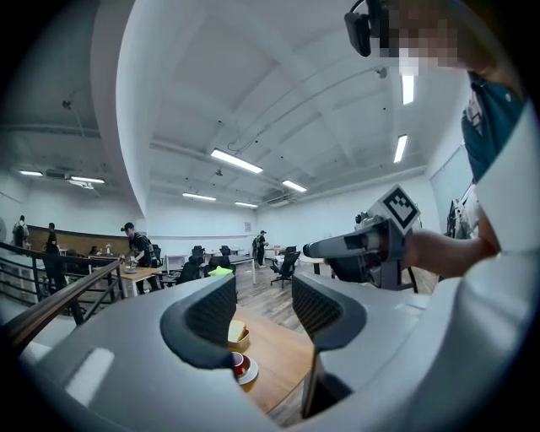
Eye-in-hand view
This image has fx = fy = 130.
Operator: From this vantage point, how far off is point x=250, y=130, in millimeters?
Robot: 2616 mm.
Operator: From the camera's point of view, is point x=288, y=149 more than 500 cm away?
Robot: no
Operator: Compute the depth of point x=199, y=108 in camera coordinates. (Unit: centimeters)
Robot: 184.0 cm, roughly.
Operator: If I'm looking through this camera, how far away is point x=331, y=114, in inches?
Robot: 89.1 in from the camera.
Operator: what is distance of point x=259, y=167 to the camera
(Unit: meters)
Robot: Estimated at 2.855 m.
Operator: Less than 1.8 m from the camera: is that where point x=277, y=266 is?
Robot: no
